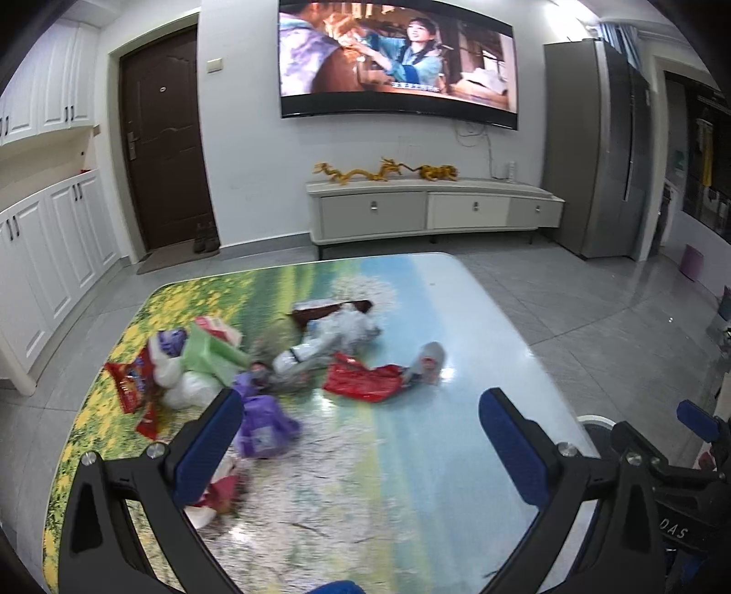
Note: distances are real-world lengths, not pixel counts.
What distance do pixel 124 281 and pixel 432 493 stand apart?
2.379 metres

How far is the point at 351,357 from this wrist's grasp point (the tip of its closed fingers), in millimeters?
133

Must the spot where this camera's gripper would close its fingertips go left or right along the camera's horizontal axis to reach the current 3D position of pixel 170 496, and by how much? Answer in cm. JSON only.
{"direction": "left", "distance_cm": 4.6}

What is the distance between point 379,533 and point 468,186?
1.684 metres

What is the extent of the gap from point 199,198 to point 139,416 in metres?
2.266

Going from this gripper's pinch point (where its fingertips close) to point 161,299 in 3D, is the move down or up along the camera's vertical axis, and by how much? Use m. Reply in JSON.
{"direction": "up", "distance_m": 0.051}

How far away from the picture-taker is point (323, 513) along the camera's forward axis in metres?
0.163

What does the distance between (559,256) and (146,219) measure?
3.366m

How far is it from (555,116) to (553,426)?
7.731 feet

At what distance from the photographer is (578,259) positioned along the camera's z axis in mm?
1586

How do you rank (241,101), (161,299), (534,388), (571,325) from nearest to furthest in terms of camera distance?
(534,388), (161,299), (571,325), (241,101)

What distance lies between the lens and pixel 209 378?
0.238 meters

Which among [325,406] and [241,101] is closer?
[325,406]

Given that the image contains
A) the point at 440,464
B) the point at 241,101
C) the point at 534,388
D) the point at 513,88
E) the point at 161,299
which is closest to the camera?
the point at 440,464

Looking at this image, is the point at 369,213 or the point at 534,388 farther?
the point at 369,213

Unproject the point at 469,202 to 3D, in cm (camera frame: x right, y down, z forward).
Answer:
(63.9, -62.3, 149.4)

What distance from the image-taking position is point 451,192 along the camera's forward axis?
1.442m

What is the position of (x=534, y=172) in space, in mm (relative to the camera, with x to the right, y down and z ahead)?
(1382, -1076, 1735)

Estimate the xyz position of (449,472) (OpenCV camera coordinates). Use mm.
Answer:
(69, 129, 186)

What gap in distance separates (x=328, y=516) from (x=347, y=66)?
1.749 m

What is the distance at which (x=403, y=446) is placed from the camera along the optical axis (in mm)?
209

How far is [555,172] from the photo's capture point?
1.602 m

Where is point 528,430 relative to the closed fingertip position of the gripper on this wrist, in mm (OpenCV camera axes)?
(53, 4, -60)

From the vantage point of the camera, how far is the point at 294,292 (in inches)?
16.15

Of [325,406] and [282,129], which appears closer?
[325,406]

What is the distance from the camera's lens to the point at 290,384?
0.248m

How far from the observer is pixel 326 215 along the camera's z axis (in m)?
1.377
